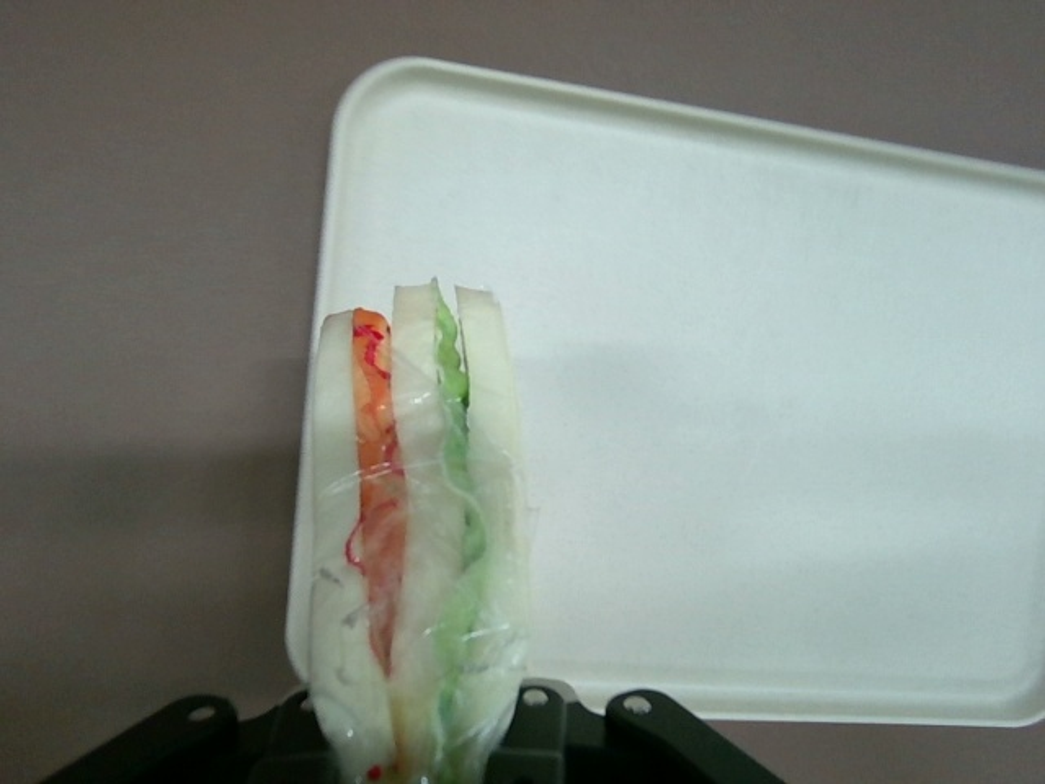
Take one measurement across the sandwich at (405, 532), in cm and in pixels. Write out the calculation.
True span ≈ 3.9 cm
Edge pixels: (314, 532), (524, 532)
Span in pixels = 524 - 314 = 210 px
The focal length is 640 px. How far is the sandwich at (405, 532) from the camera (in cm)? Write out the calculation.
Depth = focal length · true span / span in pixels = 640 · 3.9 / 210 = 11.9 cm
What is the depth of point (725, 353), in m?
0.272
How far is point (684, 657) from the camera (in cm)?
27.4
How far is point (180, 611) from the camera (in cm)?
24.8
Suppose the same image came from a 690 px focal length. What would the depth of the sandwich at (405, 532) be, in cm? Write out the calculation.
Depth = focal length · true span / span in pixels = 690 · 3.9 / 210 = 12.8 cm
